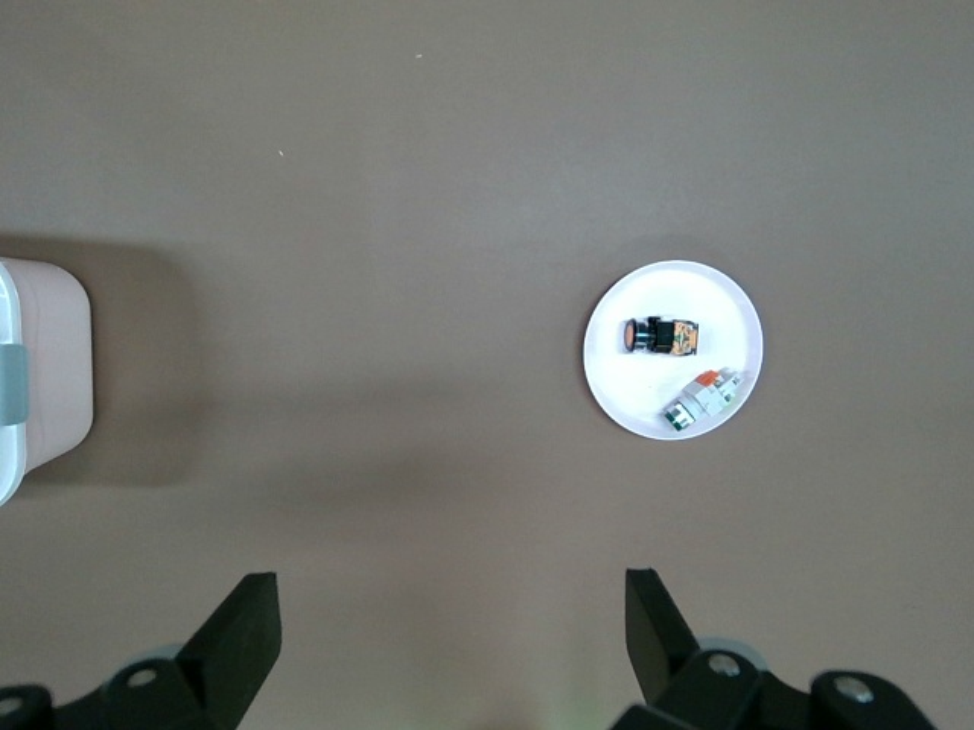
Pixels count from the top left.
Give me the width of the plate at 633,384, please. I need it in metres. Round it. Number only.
0.19
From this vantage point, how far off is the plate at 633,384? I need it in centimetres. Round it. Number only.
62
